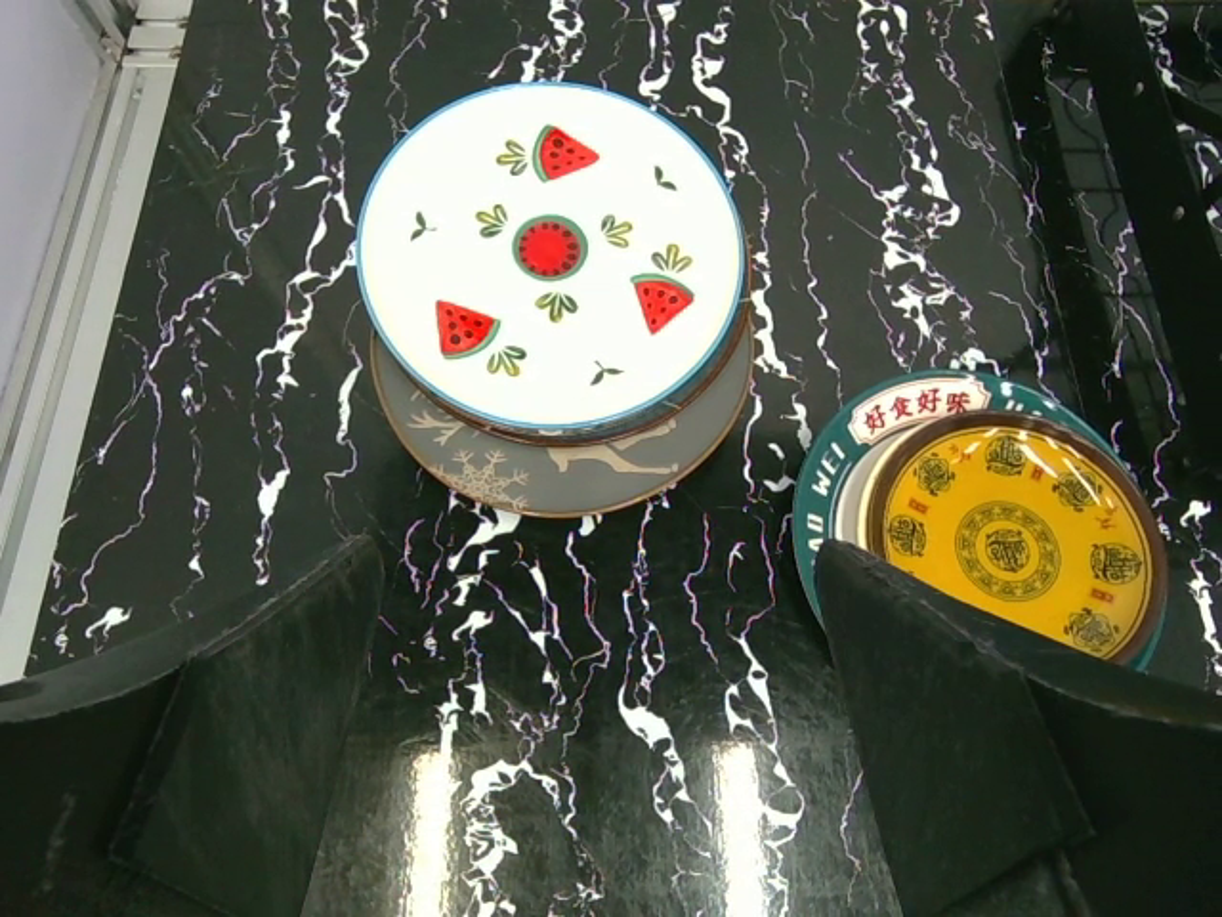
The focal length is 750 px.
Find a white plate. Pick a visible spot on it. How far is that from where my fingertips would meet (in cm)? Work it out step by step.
Where the fingertips would meet: at (604, 562), depth ≈ 14.9 cm
White plate: at (455, 191), depth ≈ 41.0 cm
Ahead = object depth - fingertip depth = 41.0 - 14.9 = 26.1 cm
Right of the fingertips ≈ -8.5 cm
Down from the fingertips ≈ -17.0 cm
Total distance = √(ahead² + right² + down²) = √(26.1² + (-8.5)² + (-17.0)²) = 32.3 cm
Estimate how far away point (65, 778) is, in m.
0.062
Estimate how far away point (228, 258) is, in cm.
46.4
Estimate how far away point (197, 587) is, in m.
0.393
